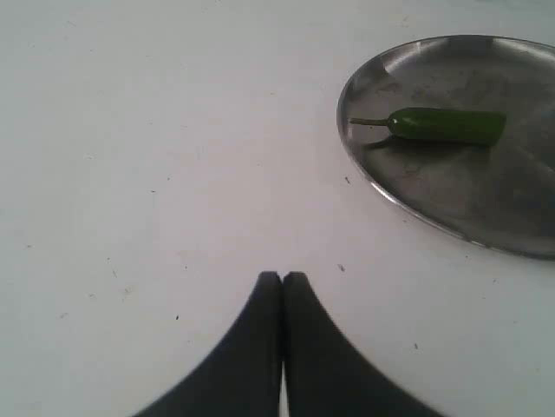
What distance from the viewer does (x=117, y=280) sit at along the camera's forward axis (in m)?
0.253

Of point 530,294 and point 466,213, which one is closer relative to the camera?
point 530,294

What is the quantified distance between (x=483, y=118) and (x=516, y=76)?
102mm

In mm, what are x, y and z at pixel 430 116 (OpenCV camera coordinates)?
(118, -55, 326)

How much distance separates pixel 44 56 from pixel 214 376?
48.0 cm

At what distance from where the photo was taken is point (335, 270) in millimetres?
253

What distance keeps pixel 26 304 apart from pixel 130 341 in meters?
0.069

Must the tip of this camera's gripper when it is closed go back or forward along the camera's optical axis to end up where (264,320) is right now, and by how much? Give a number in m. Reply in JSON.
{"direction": "back", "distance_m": 0.031}

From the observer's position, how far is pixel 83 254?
0.875 ft

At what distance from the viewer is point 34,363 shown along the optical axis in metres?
0.218

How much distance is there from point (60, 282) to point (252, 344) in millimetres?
213

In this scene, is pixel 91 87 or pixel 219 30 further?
pixel 219 30

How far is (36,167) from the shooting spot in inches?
12.96

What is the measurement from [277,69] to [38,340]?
11.89 inches

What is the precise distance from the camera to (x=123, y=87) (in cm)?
40.7

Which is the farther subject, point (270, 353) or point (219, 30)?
point (219, 30)

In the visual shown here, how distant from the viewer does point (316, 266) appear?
0.255m

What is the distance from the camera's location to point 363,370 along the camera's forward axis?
0.234 ft

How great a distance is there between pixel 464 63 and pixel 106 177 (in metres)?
0.333

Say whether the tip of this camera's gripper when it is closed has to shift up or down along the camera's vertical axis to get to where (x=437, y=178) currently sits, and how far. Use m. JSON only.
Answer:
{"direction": "up", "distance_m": 0.040}

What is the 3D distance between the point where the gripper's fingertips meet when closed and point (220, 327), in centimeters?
12.1

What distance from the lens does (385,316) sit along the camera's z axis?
23.1cm

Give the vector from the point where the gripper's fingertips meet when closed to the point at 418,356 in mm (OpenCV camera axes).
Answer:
(69, 51, 95)

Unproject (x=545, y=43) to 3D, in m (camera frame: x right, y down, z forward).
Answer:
(0.269, -0.146, 0.430)

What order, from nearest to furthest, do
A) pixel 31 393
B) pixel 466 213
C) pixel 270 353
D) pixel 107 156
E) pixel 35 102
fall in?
1. pixel 270 353
2. pixel 31 393
3. pixel 466 213
4. pixel 107 156
5. pixel 35 102

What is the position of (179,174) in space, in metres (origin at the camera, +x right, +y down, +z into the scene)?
(-0.072, -0.011, 0.318)

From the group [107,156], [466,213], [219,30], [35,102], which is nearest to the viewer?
[466,213]
